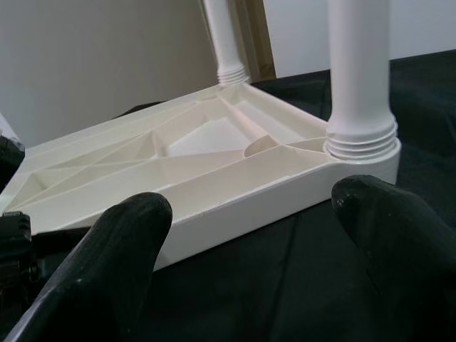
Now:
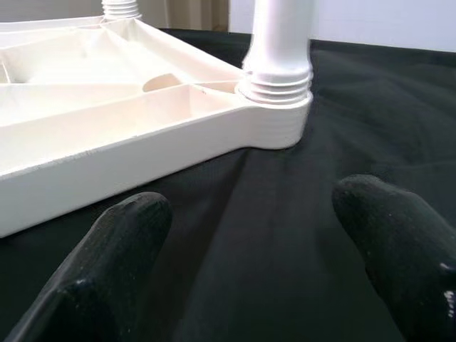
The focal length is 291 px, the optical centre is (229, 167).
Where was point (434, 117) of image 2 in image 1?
out of view
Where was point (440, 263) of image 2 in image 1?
on the gripper
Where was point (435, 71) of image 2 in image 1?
out of view
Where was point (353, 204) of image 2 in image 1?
on the gripper
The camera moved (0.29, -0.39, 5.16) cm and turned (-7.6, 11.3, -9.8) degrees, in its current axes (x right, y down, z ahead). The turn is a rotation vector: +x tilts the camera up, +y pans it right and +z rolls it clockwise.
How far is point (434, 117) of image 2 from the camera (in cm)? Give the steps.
In image 1: out of view, so can't triangulate
Depth by eye ≈ 22.2 cm
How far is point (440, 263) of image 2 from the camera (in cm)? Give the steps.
In image 1: it moves with the camera, so can't triangulate
Depth by eye ≈ 5.7 cm
